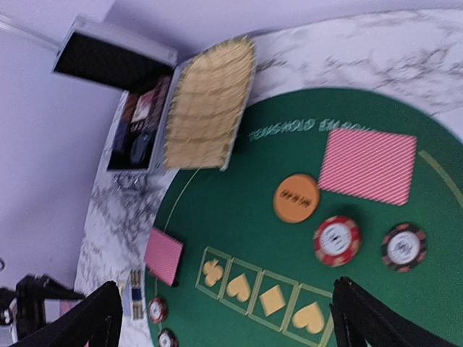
Operator: If the gripper had to move its fingertip point to the chip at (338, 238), what x, y, z displacement in inches along the camera axes (x right, y down, z forward) would that be?
Robot: (3.8, 0.2, 4.0)
Operator: Starting at the gripper's fingertips, how far do you go along each camera axis (x right, y down, z forward) to get to the orange disc? Answer in inches as x, y, z.
Robot: (2.8, -1.0, 6.0)
